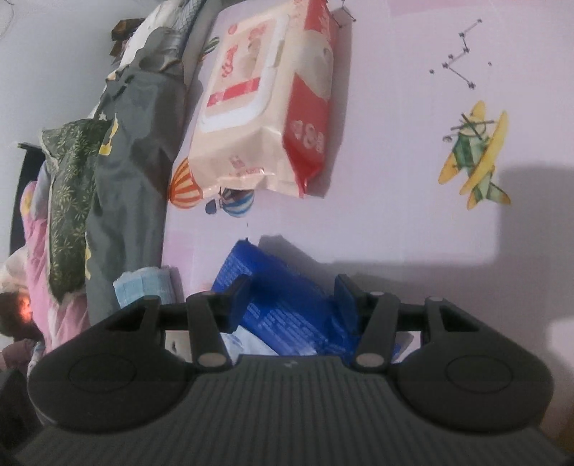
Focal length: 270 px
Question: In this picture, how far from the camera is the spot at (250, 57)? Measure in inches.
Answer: 7.0 in.

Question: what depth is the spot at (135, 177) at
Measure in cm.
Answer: 26.7 cm.

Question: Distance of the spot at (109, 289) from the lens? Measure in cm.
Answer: 26.2 cm.

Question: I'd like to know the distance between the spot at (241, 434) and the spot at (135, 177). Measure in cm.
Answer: 30.2 cm.

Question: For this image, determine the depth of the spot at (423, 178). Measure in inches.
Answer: 5.8 in.

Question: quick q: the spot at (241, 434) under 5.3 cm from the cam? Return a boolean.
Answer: True

